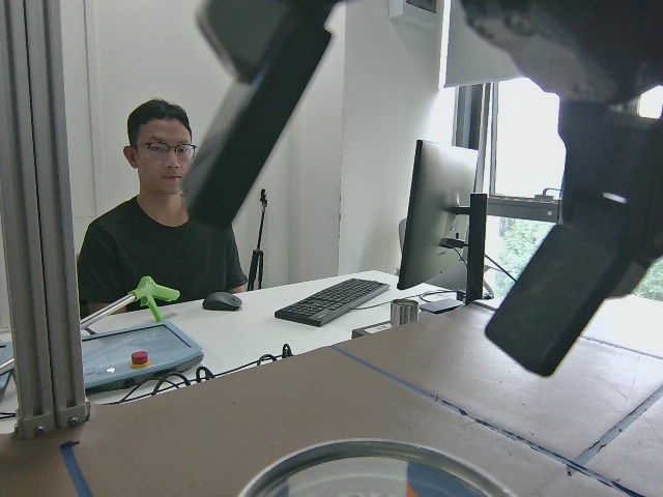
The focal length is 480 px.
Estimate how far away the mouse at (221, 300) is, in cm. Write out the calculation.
Real span ~ 9.9 cm
Endpoints: (203, 300), (240, 300)
Span in the image = 240 - 203 = 37 px
Depth = focal length * real span / span in the image = 480 * 9.9 / 37 = 128.4 cm
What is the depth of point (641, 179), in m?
0.186
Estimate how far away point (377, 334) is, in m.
0.851
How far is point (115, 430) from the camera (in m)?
0.530
